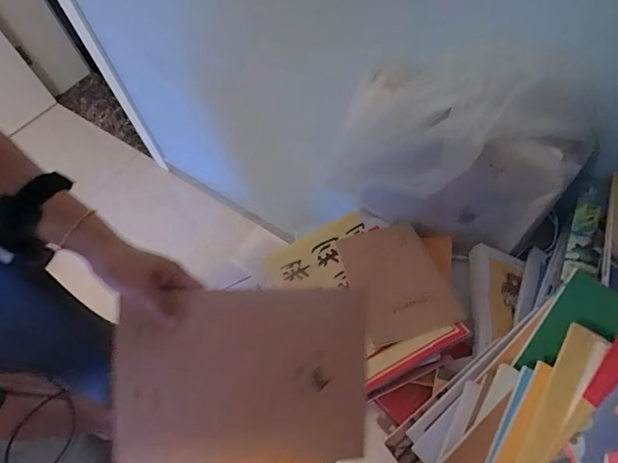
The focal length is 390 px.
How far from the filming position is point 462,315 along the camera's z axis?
0.56 m

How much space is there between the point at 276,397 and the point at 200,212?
1592 mm

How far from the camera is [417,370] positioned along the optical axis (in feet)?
1.74

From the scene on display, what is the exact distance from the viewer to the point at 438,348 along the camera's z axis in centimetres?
53.4

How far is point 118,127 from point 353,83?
5.011ft

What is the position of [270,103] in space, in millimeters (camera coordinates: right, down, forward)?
(-89, -301, 903)

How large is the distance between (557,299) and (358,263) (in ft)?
0.97

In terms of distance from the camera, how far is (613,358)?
1.247 ft

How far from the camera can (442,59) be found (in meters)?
0.53

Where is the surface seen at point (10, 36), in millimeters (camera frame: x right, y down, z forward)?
(-1256, -823, 1603)

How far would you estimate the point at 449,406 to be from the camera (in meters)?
0.42

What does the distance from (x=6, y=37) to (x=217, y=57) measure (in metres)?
1.32

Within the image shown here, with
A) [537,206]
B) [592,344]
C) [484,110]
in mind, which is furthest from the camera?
[537,206]

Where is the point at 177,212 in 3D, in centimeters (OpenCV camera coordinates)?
(-65.6, -9.9, 194.9)

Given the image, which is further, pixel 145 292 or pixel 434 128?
pixel 434 128

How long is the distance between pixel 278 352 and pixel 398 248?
32.1 cm

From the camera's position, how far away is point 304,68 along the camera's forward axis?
70.9 cm

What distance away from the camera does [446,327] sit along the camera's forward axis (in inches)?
21.61

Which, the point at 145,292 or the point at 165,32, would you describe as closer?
the point at 145,292

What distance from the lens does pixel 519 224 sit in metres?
0.60

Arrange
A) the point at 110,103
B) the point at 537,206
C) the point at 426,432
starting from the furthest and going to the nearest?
the point at 110,103
the point at 537,206
the point at 426,432

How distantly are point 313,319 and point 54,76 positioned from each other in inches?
78.68

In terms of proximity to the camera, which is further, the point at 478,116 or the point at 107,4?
the point at 107,4
